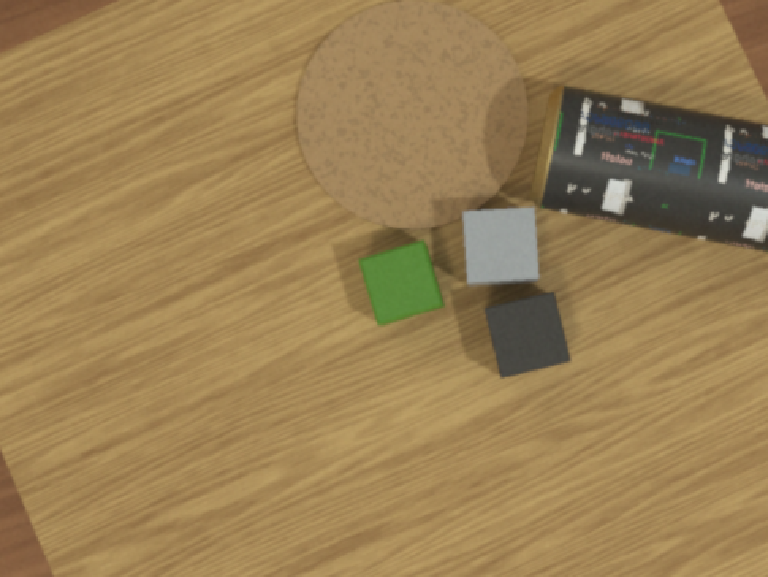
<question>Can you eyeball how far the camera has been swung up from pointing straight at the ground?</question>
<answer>6 deg</answer>
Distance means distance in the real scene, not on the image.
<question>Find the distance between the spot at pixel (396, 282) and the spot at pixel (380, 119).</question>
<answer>8cm</answer>
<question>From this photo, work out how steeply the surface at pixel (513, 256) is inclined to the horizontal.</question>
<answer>0 deg</answer>
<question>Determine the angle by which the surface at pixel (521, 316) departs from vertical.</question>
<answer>90 deg</answer>
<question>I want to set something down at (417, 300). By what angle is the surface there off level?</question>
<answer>1 deg</answer>
